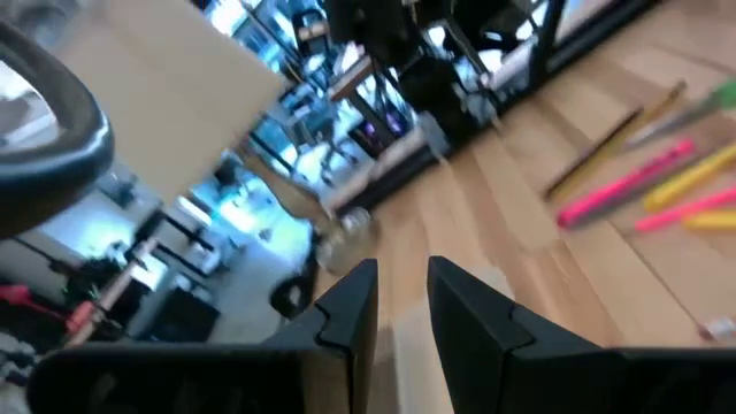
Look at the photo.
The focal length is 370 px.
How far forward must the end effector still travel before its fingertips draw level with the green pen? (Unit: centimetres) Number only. 28.9
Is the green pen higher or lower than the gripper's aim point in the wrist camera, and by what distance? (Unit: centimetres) 1.2 up
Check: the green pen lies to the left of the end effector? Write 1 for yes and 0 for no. 0
